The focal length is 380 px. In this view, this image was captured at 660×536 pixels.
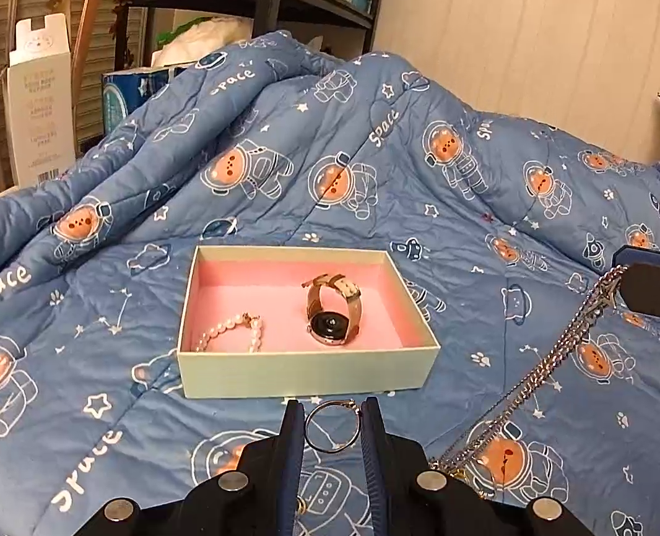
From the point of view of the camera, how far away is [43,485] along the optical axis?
0.163 meters

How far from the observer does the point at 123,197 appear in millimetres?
391

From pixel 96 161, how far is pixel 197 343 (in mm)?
306

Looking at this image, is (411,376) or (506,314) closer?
(411,376)

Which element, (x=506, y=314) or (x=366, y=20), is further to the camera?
(x=366, y=20)

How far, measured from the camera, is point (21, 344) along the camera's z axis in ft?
0.819

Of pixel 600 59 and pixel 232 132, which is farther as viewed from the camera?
pixel 600 59

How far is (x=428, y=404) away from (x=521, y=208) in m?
0.432

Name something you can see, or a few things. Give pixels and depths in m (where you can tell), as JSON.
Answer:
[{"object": "blue astronaut quilt", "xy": [26, 328], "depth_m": 0.264}, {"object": "white carton", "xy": [39, 99]}, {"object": "chain", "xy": [528, 390]}, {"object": "thin metal ring", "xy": [333, 435]}, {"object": "watch", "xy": [333, 310], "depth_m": 0.386}, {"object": "pearl bracelet", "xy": [231, 332]}]

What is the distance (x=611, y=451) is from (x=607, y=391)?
9.1 cm

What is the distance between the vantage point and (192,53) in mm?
713

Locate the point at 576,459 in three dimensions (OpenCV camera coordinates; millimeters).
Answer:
(225, 167, 259)

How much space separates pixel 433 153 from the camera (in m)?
0.563

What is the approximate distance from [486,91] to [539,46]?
0.298 meters

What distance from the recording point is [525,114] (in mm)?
1223

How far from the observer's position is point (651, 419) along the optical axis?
0.300 metres

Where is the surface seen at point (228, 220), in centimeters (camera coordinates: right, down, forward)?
(-13.2, -6.3, 48.0)

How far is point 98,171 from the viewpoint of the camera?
41.3cm
